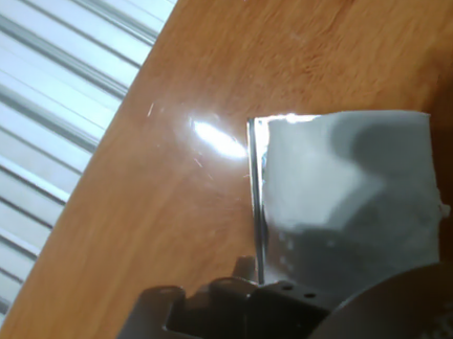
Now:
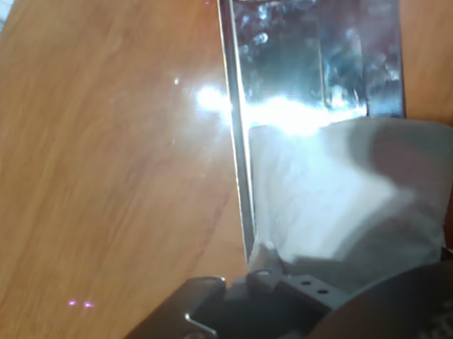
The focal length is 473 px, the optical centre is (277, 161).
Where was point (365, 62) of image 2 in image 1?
hidden
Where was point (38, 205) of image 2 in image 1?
[114, 293]
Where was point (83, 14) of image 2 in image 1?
[166, 143]
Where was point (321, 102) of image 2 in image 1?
hidden
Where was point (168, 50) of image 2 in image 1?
[232, 177]
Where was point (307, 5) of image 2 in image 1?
hidden
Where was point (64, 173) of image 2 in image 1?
[138, 268]
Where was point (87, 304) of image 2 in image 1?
out of view
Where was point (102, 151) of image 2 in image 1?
[171, 253]
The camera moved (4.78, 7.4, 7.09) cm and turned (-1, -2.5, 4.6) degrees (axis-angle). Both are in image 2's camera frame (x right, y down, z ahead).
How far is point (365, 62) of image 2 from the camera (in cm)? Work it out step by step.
Same point in image 1: hidden, so can't triangulate
Estimated depth ≈ 27.7 cm
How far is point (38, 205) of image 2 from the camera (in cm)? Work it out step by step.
Same point in image 1: (114, 293)
Lens distortion: small
Corrected for the turn = (114, 293) rotated by (1, 2.5, -4.6) degrees = (148, 294)
Shift in x = 148 - 38 = 110 px
Pixels from centre = 148 - 277 = -129 px
Depth = (focal length · move right - pixels from centre · move ahead) / shift = (473 · 4.78 - (-129) · 7.09) / 110 = (2260.94 - (-914.61)) / 110 = 3175.55 / 110 = 28.9 cm
